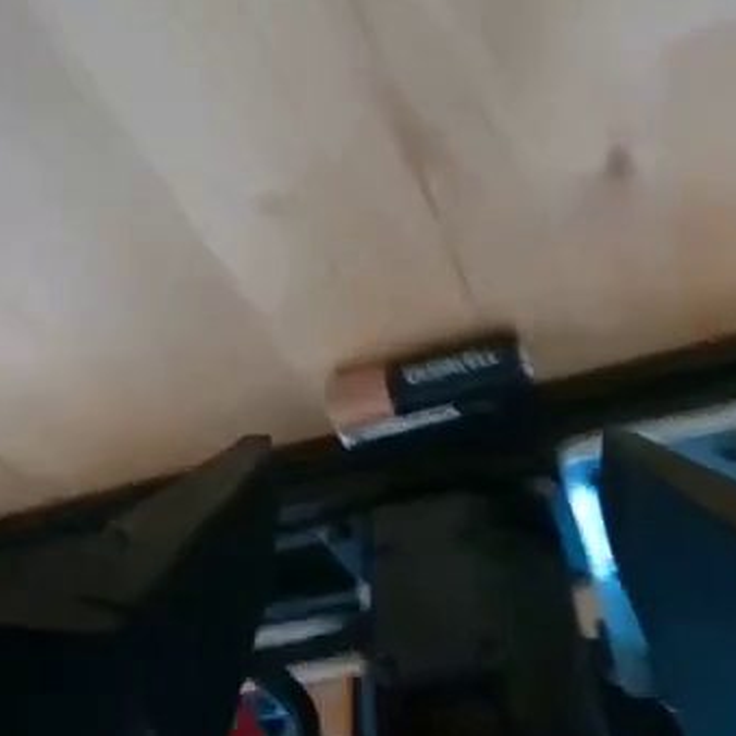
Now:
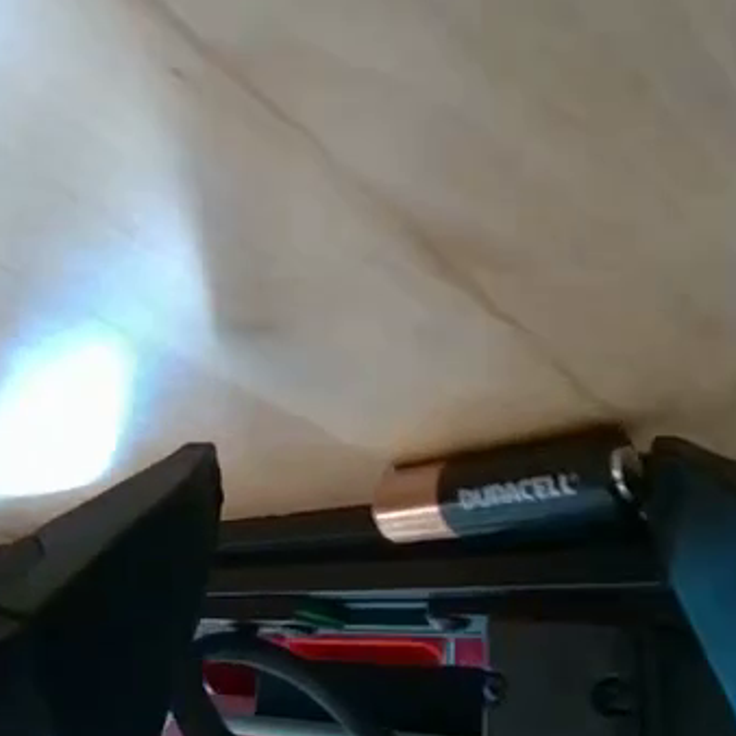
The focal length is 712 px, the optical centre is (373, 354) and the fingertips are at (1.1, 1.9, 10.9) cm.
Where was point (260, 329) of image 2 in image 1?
[280, 212]
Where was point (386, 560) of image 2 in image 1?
[311, 480]
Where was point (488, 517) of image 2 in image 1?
[424, 414]
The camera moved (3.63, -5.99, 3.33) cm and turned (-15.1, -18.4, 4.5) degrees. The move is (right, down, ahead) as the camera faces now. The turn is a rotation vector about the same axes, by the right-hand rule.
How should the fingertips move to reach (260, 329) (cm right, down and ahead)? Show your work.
Same point in image 1: (280, 212)
Lens distortion: small
With the camera's turn undone = (280, 212) rotated by (15.1, 18.4, -4.5) degrees = (494, -3)
Disparity in y = -3 - 329 = -332 px
Pixels from centre = -3 - 354 = -357 px
Depth = (focal length · move down - pixels from centre · move ahead) / disparity = (712 · (-5.99) - (-357) · 3.33) / (-332) = (-4264.88 - (-1188.81)) / (-332) = -3076.07 / (-332) = 9.3 cm
Right of the camera = (x - centre x) · depth / focal length = (260 - 373) · 9.3 / 712 = -1.5 cm
Down from the camera = (y - centre y) · depth / focal length = (329 - 354) · 9.3 / 712 = -0.3 cm
From the fingertips = (right, down, depth) - fingertips = (-1.5, -0.3, 9.3) - (1.1, 1.9, 10.9) = (-2.6, -2.2, -1.6) cm
Between the fingers? no
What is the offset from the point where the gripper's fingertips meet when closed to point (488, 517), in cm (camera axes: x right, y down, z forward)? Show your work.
Same point in image 1: (424, 414)
Lens distortion: small
With the camera's turn undone = (424, 414) rotated by (15.1, 18.4, -4.5) degrees = (669, 206)
Disparity in y = 206 - 517 = -311 px
Pixels from centre = 206 - 354 = -148 px
Depth = (focal length · move down - pixels from centre · move ahead) / disparity = (712 · (-5.99) - (-148) · 3.33) / (-311) = (-4264.88 - (-492.84)) / (-311) = -3772.04 / (-311) = 12.1 cm
Right of the camera = (x - centre x) · depth / focal length = (488 - 373) · 12.1 / 712 = 2.0 cm
Down from the camera = (y - centre y) · depth / focal length = (517 - 354) · 12.1 / 712 = 2.8 cm
From the fingertips = (right, down, depth) - fingertips = (2.0, 2.8, 12.1) - (1.1, 1.9, 10.9) = (0.9, 0.9, 1.2) cm
Between the fingers? maybe
